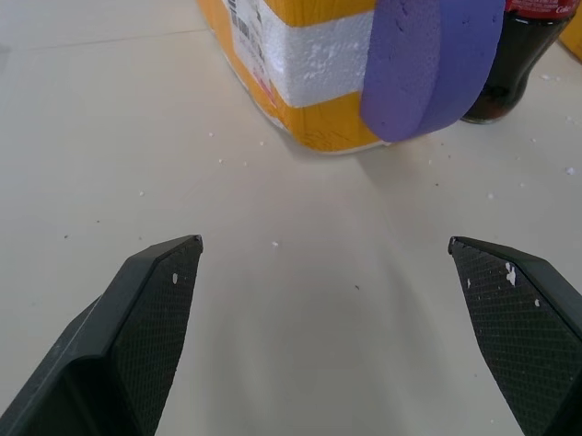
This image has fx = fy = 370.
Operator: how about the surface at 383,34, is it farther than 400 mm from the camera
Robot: no
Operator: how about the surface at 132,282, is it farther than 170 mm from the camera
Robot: no
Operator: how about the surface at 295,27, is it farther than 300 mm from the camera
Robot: no
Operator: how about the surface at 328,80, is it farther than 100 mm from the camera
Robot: yes
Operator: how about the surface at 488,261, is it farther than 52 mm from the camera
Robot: yes
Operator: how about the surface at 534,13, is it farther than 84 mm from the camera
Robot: yes
